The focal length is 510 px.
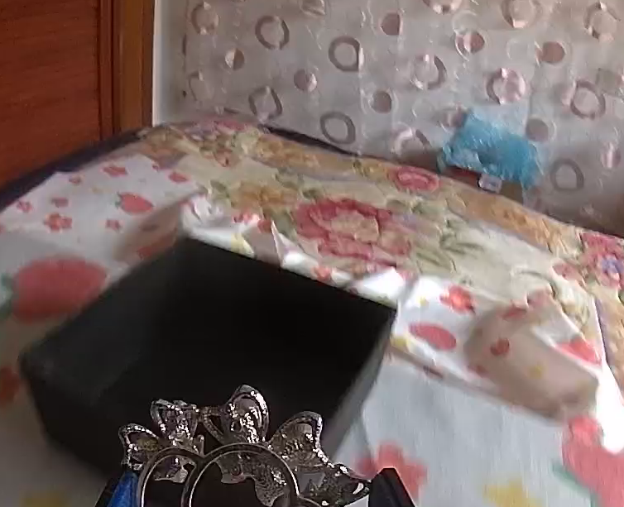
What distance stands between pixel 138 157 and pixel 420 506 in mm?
1097

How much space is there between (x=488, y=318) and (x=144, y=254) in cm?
57.2

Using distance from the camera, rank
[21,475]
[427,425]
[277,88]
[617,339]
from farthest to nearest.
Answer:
[277,88] > [617,339] > [427,425] > [21,475]

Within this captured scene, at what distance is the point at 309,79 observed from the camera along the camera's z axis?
80.22 inches

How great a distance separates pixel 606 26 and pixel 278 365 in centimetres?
192.3

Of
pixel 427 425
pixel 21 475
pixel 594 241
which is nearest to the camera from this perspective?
pixel 21 475

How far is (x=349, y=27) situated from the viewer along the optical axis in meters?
1.886

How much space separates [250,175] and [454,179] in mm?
826

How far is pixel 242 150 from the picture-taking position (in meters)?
1.338

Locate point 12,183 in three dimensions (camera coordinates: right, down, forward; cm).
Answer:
(-64.7, -18.3, 98.1)

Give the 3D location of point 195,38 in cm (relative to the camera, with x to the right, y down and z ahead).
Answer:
(-48.3, -98.1, 210.2)

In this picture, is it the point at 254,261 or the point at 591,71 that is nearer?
the point at 254,261

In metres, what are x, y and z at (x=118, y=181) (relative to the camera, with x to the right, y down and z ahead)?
(-0.401, -0.164, 1.022)

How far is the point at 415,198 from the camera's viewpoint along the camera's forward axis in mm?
1251

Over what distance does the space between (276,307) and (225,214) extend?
77.6cm

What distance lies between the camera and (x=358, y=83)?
6.499 ft

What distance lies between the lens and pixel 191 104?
2.256m

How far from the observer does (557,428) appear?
0.266 m

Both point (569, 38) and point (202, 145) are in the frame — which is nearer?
point (202, 145)

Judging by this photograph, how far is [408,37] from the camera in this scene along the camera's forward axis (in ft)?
6.016

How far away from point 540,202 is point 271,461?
2011 millimetres

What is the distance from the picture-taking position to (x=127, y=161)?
111.2 cm

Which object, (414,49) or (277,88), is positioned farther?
(277,88)
